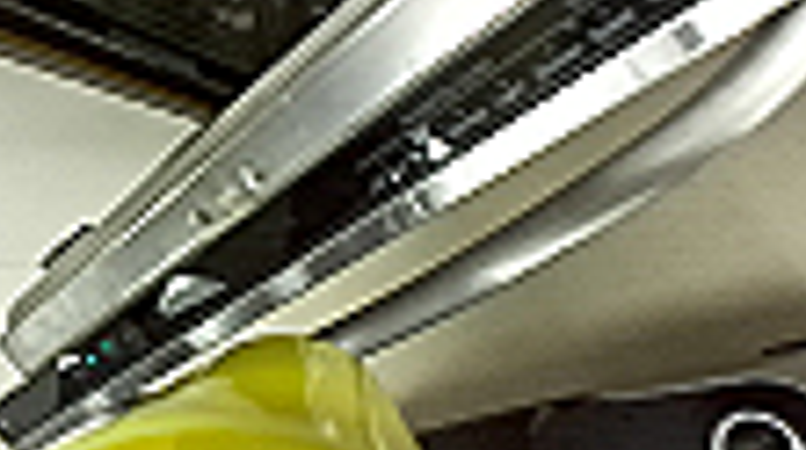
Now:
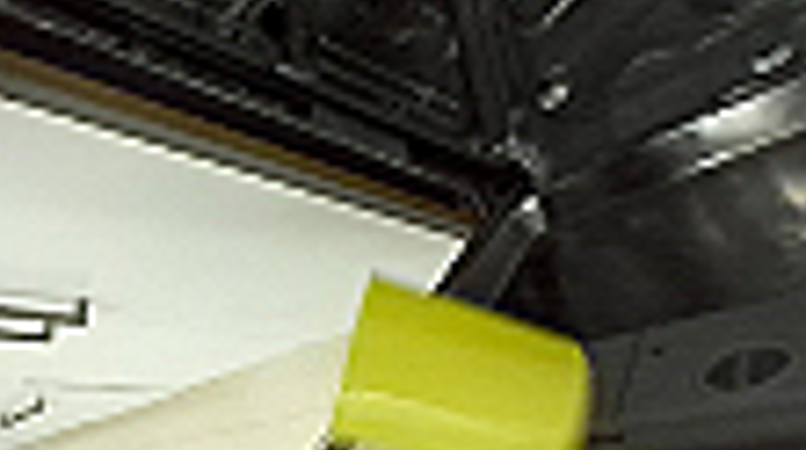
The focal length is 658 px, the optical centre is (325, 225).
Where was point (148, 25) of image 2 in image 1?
out of view
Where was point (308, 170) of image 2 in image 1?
[108, 75]
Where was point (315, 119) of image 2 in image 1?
[113, 38]
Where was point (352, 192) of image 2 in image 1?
[151, 94]
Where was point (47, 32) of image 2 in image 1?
out of view
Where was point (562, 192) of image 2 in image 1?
hidden
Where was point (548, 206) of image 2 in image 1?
hidden
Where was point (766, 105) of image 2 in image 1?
out of view
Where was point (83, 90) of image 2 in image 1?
out of view
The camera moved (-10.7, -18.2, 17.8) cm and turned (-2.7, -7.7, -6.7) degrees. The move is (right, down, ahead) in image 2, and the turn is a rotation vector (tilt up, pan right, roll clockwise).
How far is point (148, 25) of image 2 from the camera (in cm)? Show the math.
Match in image 1: out of view, so can't triangulate
Depth by eye ~ 51.0 cm
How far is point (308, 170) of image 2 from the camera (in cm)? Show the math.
Match in image 1: (108, 75)
Lens distortion: small
Corrected for the turn = (108, 75) rotated by (2.7, 7.7, 6.7) degrees = (220, 29)
Parallax in y = 29 - 170 = -141 px
Pixels from centre = 29 - 225 = -196 px
Depth = (focal length * move down - pixels from centre * move ahead) / parallax = (658 * (-18.2) - (-196) * 17.8) / (-141) = (-11975.6 - (-3488.8)) / (-141) = -8486.8 / (-141) = 60.2 cm
